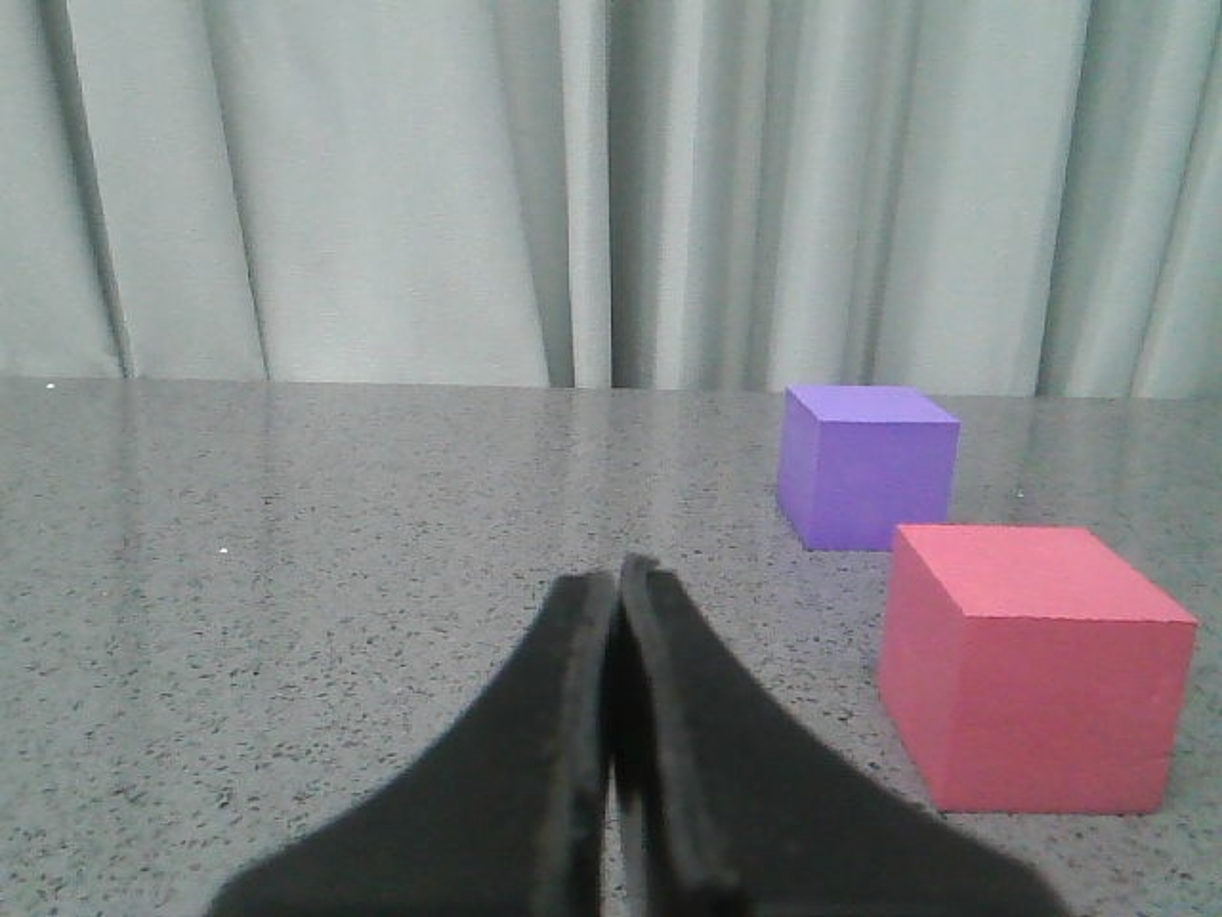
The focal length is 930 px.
<question>Am I right that the purple cube at <867, 463> is wider than 200 millimetres?</question>
<answer>no</answer>
<question>Where along the depth axis is the pink-red cube at <1033, 667>, counting from the camera? No need to be exact. Write numbers in words.</question>
<answer>two hundred forty-one millimetres</answer>
<question>Camera distance of the purple cube at <867, 463>? No need to be exact. Write numbers in words.</question>
<answer>four hundred one millimetres</answer>
